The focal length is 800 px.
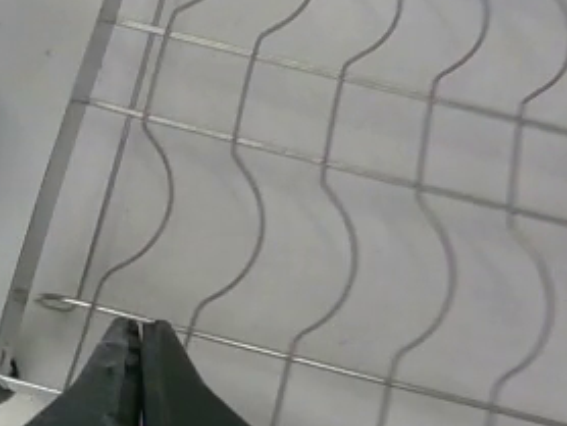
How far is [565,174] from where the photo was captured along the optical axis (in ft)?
1.302

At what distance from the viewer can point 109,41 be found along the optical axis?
1.263 feet

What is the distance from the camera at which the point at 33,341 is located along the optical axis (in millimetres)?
329

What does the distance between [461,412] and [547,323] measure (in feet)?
0.188

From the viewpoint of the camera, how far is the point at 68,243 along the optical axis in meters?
0.346

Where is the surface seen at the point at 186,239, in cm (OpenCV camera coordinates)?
(-4.4, 1.2, 35.6)

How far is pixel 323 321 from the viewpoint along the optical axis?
0.352m

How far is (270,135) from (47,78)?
0.110 m

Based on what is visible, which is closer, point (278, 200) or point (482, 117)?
point (278, 200)

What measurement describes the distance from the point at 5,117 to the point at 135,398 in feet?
0.953

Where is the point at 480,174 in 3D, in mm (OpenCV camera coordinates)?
(90, -18, 390)

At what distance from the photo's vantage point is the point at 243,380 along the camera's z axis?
339 mm

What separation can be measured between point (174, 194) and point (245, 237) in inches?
1.50

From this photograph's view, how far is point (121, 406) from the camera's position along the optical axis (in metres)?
0.097

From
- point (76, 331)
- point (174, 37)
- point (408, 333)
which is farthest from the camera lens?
point (174, 37)

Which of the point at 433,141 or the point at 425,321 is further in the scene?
the point at 433,141

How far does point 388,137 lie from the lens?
390 mm

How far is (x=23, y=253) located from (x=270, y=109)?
0.444 ft

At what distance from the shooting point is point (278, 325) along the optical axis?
1.147 feet

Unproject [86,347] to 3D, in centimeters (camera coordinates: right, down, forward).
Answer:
(-8.5, 5.8, 33.2)

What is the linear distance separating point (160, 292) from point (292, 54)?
0.137m

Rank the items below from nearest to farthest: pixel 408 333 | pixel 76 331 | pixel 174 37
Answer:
pixel 76 331, pixel 408 333, pixel 174 37
